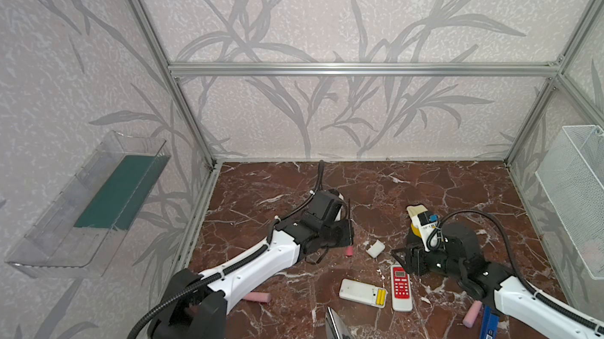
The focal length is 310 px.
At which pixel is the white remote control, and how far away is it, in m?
(375, 250), 1.002 m
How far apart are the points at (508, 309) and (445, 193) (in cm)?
61.1
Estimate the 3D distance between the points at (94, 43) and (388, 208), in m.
0.92
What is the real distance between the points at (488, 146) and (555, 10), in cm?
50.2
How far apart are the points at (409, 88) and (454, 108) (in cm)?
19.2
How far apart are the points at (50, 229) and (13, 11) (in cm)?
39.1
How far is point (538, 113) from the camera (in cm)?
108.7
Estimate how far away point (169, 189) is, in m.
1.02
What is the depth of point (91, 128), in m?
0.71
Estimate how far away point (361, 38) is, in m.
0.93
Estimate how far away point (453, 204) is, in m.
1.12
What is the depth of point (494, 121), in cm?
116.2
